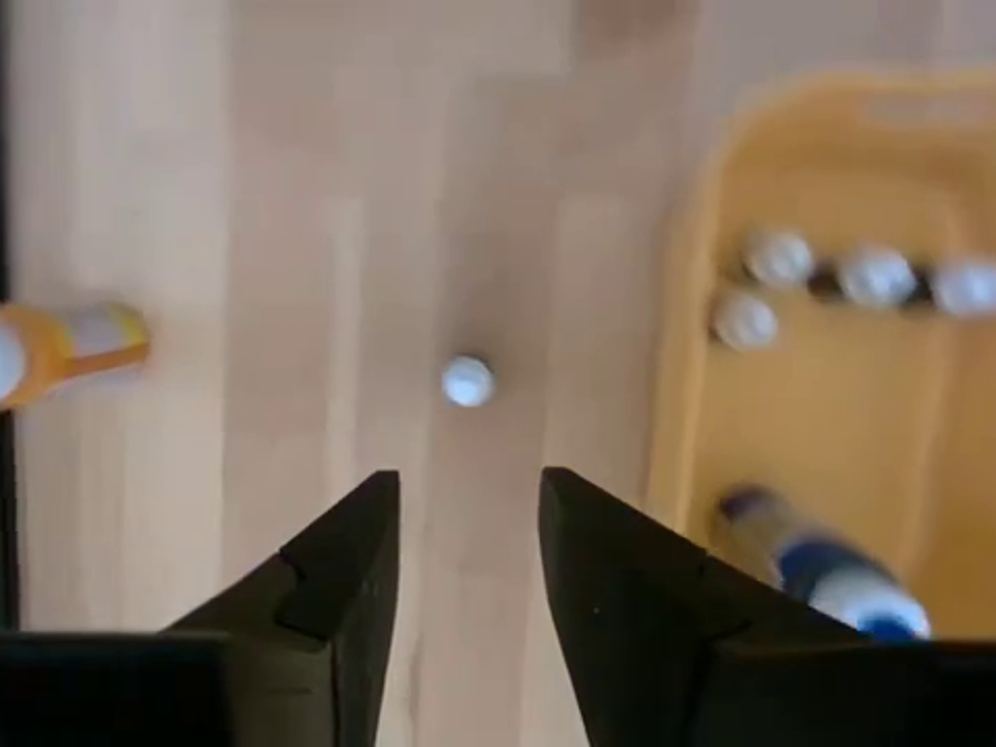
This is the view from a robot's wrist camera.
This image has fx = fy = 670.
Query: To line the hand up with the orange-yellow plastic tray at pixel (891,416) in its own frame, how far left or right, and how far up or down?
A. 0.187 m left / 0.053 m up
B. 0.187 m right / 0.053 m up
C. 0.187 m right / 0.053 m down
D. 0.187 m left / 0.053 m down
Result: C
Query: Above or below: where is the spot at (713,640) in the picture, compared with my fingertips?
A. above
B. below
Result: B
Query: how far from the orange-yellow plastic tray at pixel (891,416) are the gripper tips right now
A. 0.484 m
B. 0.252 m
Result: B
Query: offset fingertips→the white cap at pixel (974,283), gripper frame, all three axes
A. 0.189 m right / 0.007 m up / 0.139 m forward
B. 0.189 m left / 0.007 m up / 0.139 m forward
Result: A
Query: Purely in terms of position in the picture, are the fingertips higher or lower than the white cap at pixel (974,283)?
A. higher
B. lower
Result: B
